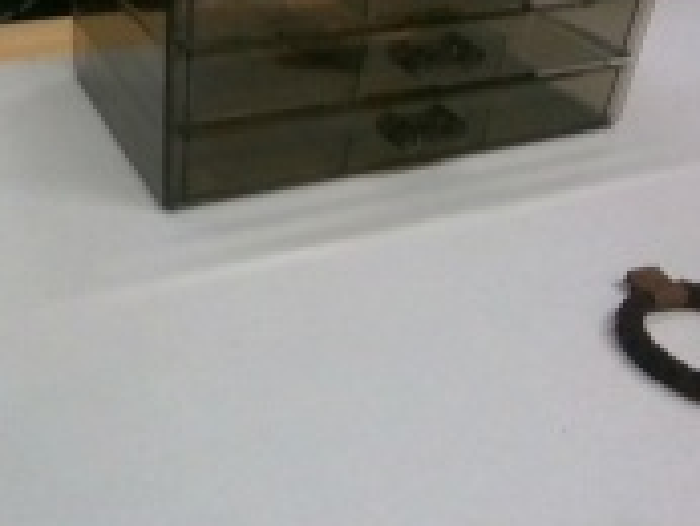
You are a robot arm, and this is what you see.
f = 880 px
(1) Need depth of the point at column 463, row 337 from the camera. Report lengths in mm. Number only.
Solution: 309
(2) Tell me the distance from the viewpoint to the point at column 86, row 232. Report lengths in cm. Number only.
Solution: 32.4
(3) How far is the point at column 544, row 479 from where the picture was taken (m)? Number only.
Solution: 0.265
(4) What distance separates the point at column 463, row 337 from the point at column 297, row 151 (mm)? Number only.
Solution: 102
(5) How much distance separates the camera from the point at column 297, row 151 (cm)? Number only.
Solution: 35.6
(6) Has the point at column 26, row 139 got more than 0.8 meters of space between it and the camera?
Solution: No
